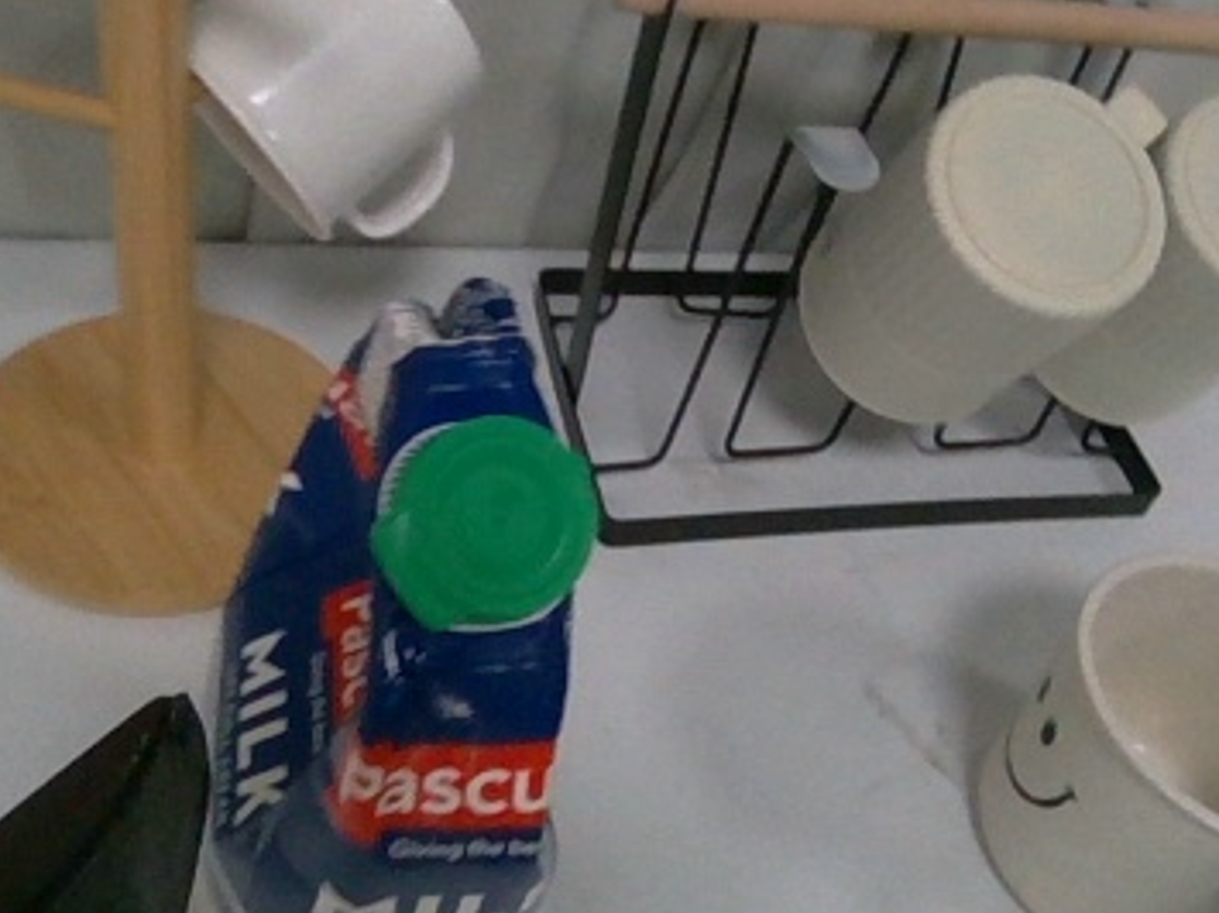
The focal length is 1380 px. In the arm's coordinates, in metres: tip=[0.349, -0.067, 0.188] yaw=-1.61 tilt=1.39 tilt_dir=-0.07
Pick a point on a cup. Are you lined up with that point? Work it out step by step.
Cup: at (331, 56)
Where the gripper would land if lowered straight down: below the image
Offset right in the image: about -0.066 m
Offset up in the image: about 0.270 m
Image right, in the arm's axes = (cos(yaw), sin(yaw)) = (cos(-1.61), sin(-1.61)) = (-0.039, -0.999)
Image up, in the arm's axes = (-sin(yaw), cos(yaw)) = (0.999, -0.039)
Move = offset right * image right + offset up * image up = -0.066 * (-0.039, -0.999) + 0.270 * (0.999, -0.039) = (0.272, 0.055) m
Target = tip + move = (0.349, -0.067) + (0.272, 0.055) = (0.621, -0.012) m
Distance to move = sqrt(0.272^2 + 0.055^2) = 0.278 m
Lined up (within 0.02 m)? 0.278 >= 0.02, so no
